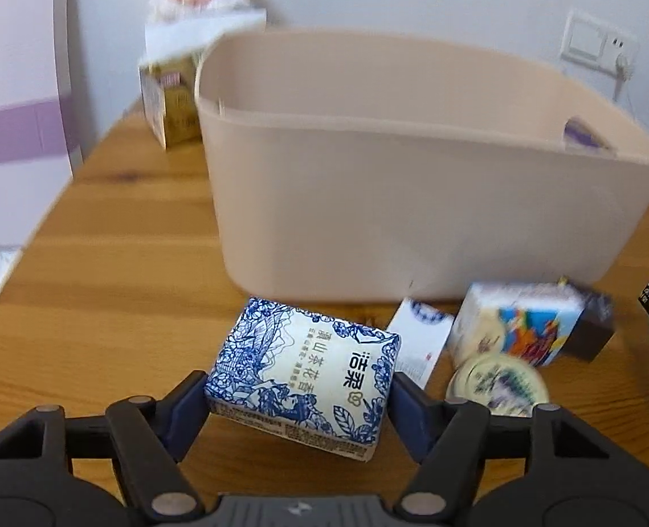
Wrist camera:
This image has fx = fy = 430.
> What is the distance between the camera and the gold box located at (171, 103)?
roughly 35.3 centimeters
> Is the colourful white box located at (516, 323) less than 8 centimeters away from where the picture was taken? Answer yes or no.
no
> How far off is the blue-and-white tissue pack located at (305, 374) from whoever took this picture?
roughly 13.9 centimeters
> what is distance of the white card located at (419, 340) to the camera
roughly 21.5 centimeters
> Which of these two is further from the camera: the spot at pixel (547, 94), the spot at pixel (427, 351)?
the spot at pixel (547, 94)
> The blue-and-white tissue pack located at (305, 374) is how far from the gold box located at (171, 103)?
roughly 31.1 centimeters
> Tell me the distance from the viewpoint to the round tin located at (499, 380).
roughly 19.1 centimeters
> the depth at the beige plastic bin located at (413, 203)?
roughly 18.5 centimeters
